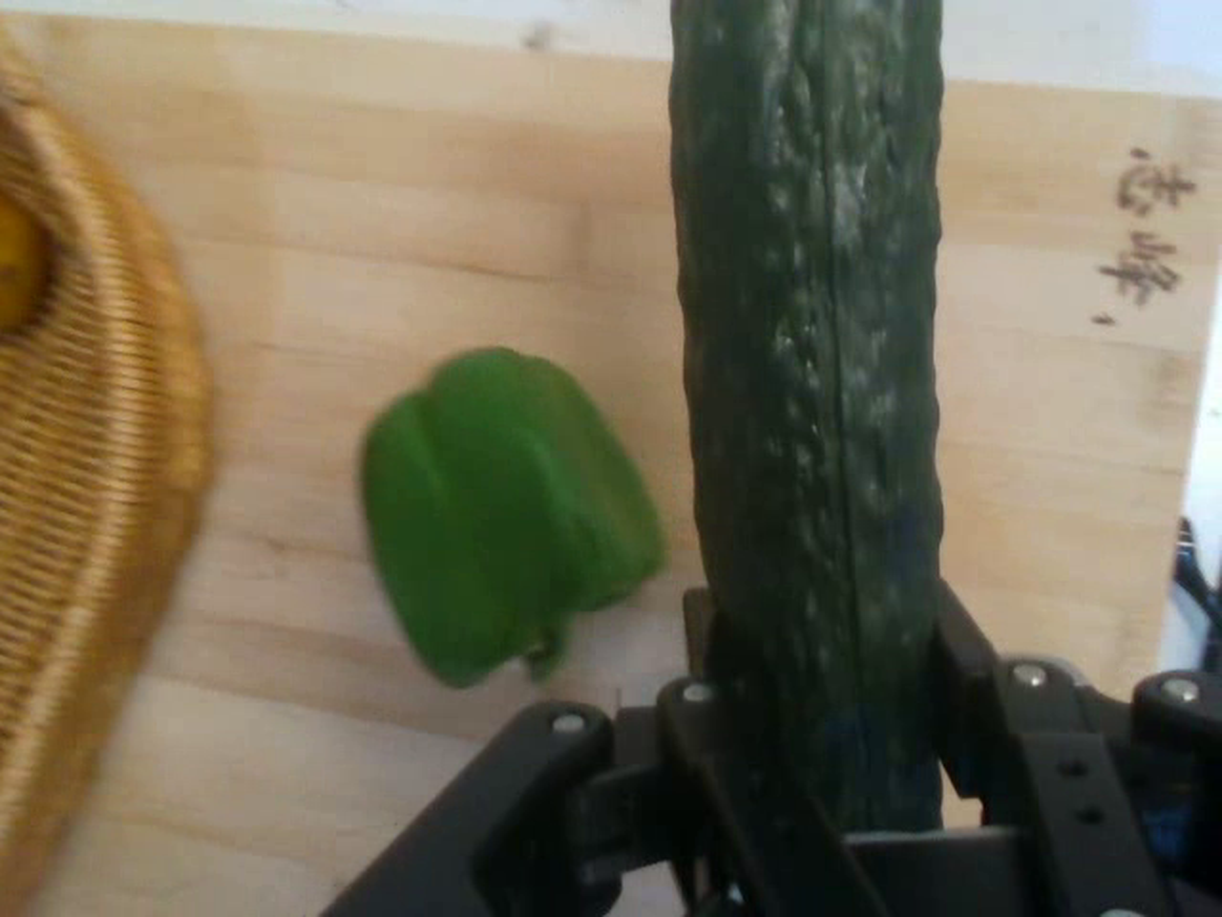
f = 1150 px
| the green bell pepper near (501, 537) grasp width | 7.6 centimetres |
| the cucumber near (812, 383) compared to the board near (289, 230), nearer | the cucumber |
